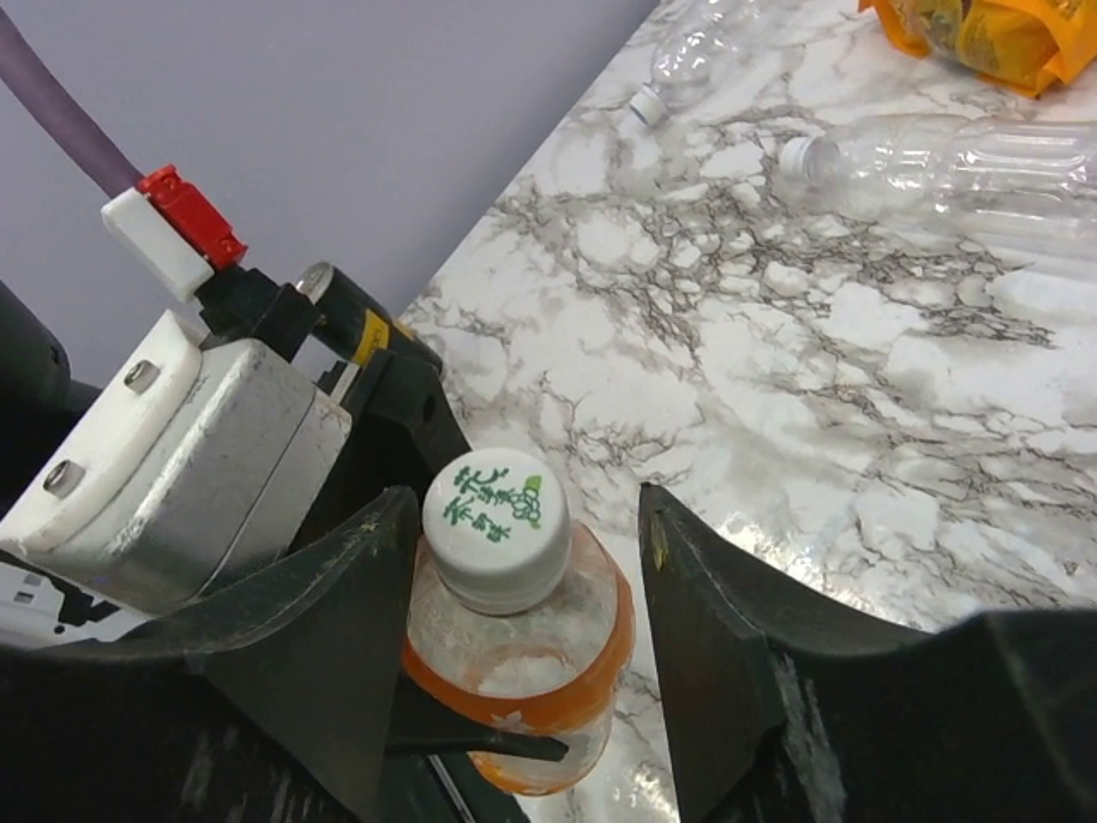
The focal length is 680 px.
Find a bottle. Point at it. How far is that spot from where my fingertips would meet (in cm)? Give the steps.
Where the fingertips would meet: pixel (525, 504), depth ~ 14.9 cm
Bottle: pixel (1007, 180), depth ~ 39.8 cm
Ahead = object depth - fingertip depth = 39.8 - 14.9 = 24.9 cm
Right of the fingertips ~ 27.8 cm
Down from the fingertips ~ -16.0 cm
Distance = sqrt(ahead**2 + right**2 + down**2) = sqrt(24.9**2 + 27.8**2 + (-16.0)**2) = 40.6 cm
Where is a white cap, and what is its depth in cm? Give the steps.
Pixel: (497, 522)
Edges: (475, 451), (525, 610)
Size in the image = sqrt((525 - 475)**2 + (610 - 451)**2) = 167 px
Actual size ~ 3.4 cm
Depth = focal length * actual size / size in the image = 680 * 3.4 / 167 = 13.8 cm
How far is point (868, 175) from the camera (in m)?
0.452
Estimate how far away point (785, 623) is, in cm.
7.5
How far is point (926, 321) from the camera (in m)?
0.391
